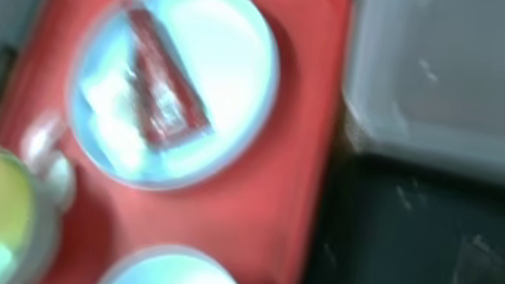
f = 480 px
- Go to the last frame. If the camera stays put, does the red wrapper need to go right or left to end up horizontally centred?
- right
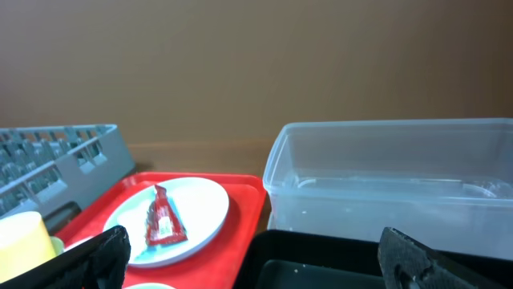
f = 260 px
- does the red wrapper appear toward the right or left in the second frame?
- left
